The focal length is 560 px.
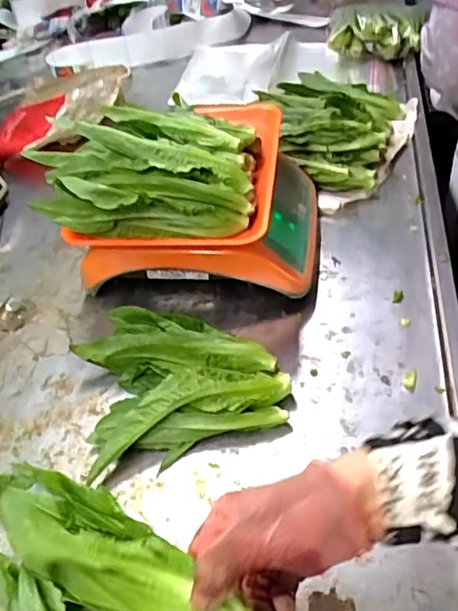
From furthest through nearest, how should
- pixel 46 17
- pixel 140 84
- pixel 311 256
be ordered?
pixel 46 17 > pixel 140 84 > pixel 311 256

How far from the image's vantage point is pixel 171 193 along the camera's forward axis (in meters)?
0.578

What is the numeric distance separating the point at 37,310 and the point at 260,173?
0.334 meters

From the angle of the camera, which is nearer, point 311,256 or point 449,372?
point 449,372

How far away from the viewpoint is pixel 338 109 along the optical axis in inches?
32.41

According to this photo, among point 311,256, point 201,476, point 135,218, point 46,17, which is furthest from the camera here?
point 46,17

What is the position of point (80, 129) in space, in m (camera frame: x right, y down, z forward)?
(-0.154, -0.182, 0.579)

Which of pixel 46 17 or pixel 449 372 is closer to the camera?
pixel 449 372

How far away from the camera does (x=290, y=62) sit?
1153 millimetres

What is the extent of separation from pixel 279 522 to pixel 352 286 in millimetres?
409

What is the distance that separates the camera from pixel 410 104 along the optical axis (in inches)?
35.54

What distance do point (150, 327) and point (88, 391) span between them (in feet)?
0.327

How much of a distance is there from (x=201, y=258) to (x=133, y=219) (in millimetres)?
95

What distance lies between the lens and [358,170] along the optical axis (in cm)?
80.8

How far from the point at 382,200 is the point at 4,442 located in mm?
582

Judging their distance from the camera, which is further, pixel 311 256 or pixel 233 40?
pixel 233 40

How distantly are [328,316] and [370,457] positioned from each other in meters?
0.329

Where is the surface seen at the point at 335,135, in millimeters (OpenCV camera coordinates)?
(153, -245, 809)

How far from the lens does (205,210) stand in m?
0.583

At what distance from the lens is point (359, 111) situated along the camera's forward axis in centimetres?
83.2

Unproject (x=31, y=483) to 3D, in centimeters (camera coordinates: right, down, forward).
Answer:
(-19.6, 17.7, 54.4)

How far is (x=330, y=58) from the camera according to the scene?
1.084 m

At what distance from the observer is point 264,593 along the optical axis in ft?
1.218
